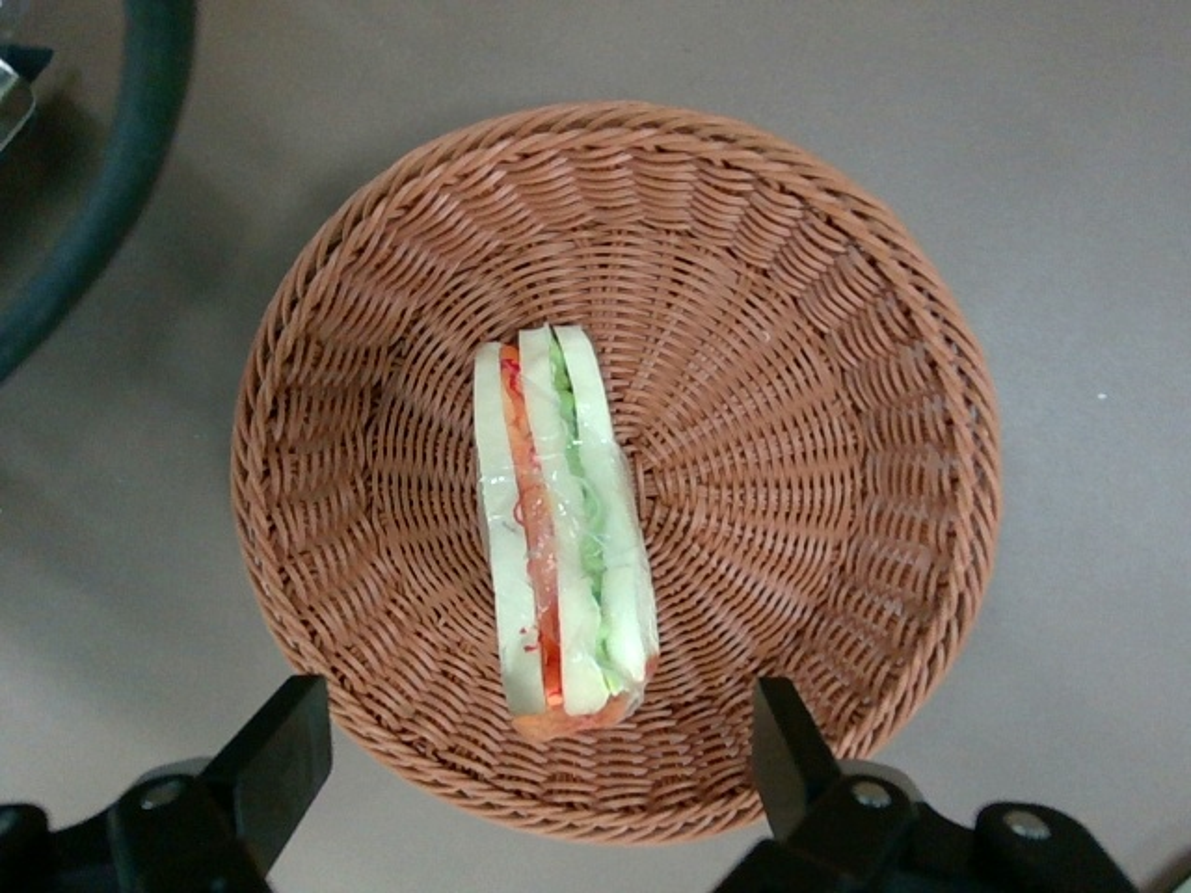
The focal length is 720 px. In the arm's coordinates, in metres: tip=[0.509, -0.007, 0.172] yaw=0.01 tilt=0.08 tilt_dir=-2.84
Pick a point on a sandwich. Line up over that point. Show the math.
Sandwich: pixel (557, 540)
Where the gripper would land: (574, 588)
Gap right in the image ≈ -0.007 m
Gap up in the image ≈ 0.011 m
Image right, in the arm's axes = (cos(yaw), sin(yaw)) = (cos(0.01), sin(0.01)) = (1.000, 0.010)
Image up, in the arm's axes = (-sin(yaw), cos(yaw)) = (-0.010, 1.000)
Move = gap right × image right + gap up × image up = -0.007 × (1.000, 0.010) + 0.011 × (-0.010, 1.000) = (-0.007, 0.011) m
Target = tip + move = (0.509, -0.007) + (-0.007, 0.011) = (0.502, 0.004) m
Length of the move = √((-0.007)² + 0.011²) = 0.013 m
Already lined up (within 0.02 m)? 0.013 < 0.02, so yes
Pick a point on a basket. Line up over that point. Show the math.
Basket: pixel (801, 373)
Where the gripper would land: (574, 588)
Gap right in the image ≈ 0.086 m
Gap up in the image ≈ 0.059 m
Image right, in the arm's axes = (cos(yaw), sin(yaw)) = (cos(0.01), sin(0.01)) = (1.000, 0.010)
Image up, in the arm's axes = (-sin(yaw), cos(yaw)) = (-0.010, 1.000)
Move = gap right × image right + gap up × image up = 0.086 × (1.000, 0.010) + 0.059 × (-0.010, 1.000) = (0.085, 0.060) m
Target = tip + move = (0.509, -0.007) + (0.085, 0.060) = (0.594, 0.053) m
Length of the move = √(0.085² + 0.060²) = 0.104 m
Already lined up (within 0.02 m)? 0.104 ≥ 0.02, so no
